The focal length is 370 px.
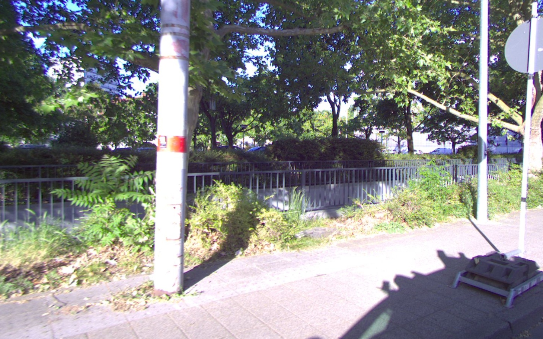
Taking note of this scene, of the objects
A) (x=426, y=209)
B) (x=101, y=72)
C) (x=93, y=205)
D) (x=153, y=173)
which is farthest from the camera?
(x=153, y=173)

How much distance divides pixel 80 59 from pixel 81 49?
7.5 inches

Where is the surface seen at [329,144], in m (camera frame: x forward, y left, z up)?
(15.84, -2.53, 1.03)

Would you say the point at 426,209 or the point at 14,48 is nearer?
the point at 426,209

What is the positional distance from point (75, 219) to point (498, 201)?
33.1ft

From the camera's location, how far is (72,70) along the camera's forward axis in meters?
9.98

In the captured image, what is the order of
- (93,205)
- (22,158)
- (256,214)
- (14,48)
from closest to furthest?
1. (93,205)
2. (14,48)
3. (22,158)
4. (256,214)

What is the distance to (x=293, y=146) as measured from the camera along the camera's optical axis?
543 inches

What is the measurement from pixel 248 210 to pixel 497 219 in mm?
7015

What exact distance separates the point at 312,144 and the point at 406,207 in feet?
25.2

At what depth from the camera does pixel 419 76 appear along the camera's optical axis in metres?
6.75

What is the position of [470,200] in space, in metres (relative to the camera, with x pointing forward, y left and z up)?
(8.06, -4.36, -0.66)

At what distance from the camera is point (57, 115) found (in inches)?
443

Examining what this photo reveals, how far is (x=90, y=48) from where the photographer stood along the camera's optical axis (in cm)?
502

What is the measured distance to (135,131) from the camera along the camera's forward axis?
53.6 metres

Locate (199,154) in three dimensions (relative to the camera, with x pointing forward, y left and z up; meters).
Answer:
(12.97, 2.52, 0.52)

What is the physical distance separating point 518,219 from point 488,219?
1.91 feet

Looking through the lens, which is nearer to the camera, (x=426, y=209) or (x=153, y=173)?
(x=426, y=209)

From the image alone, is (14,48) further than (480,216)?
Yes

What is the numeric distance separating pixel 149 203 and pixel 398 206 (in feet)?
21.5

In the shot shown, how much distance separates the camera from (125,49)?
15.0 ft

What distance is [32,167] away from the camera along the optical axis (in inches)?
374

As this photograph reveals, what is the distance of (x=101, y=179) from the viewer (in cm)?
450
